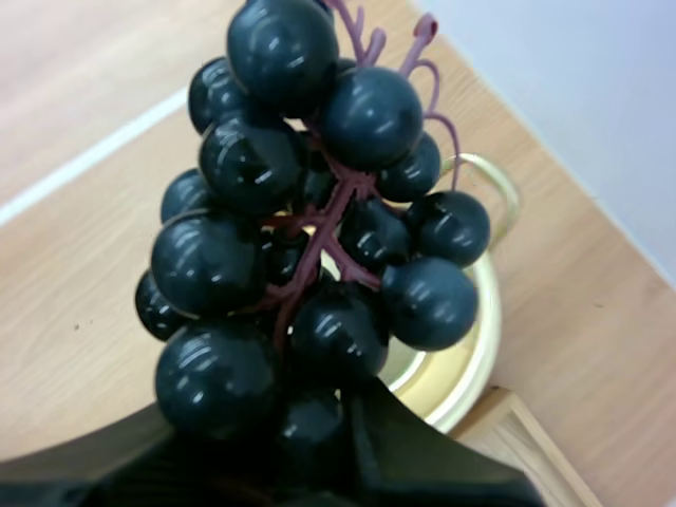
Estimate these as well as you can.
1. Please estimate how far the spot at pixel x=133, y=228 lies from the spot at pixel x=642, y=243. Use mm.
roughly 373 millimeters
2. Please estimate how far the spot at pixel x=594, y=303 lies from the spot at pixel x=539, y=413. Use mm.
roughly 88 millimeters
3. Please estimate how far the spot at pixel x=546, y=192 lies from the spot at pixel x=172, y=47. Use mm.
roughly 316 millimeters
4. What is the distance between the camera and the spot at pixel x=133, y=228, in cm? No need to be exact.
roughly 30 centimeters
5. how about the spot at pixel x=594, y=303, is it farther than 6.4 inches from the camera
yes
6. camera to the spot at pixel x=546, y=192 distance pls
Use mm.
roughly 308 millimeters
